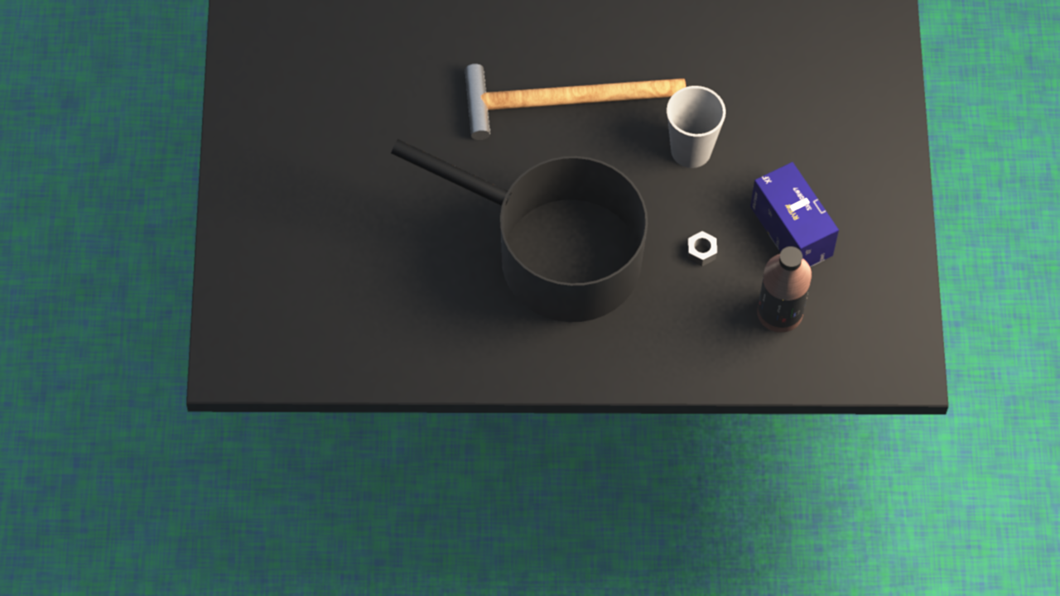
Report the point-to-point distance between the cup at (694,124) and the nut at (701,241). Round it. 0.2 metres.
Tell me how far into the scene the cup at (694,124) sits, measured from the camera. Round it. 4.1 metres.
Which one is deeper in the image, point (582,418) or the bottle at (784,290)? Point (582,418).
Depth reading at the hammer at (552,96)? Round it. 4.2 metres.
